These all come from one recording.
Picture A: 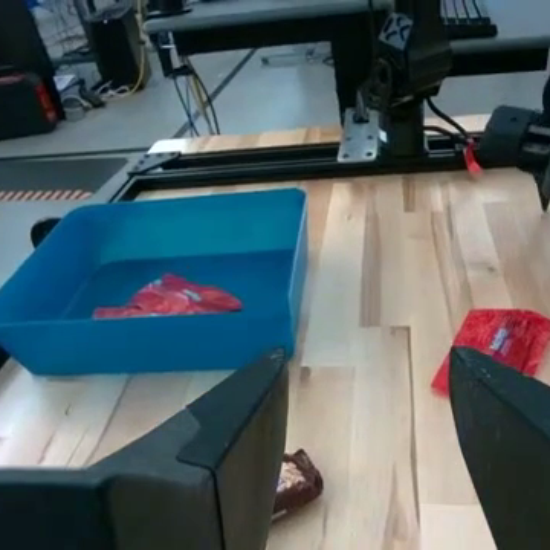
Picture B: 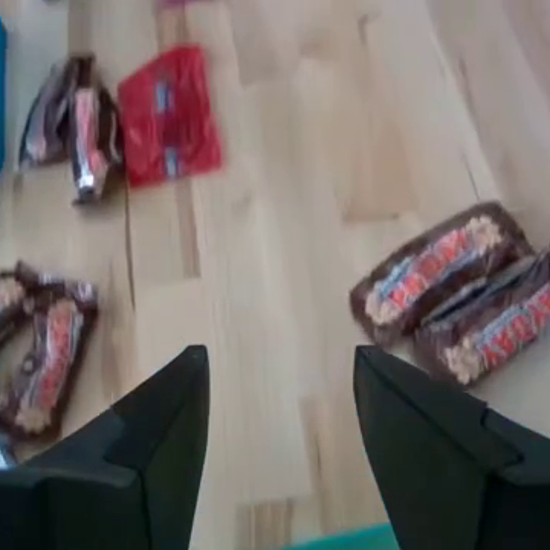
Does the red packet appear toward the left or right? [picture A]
Right.

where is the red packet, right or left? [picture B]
Left.

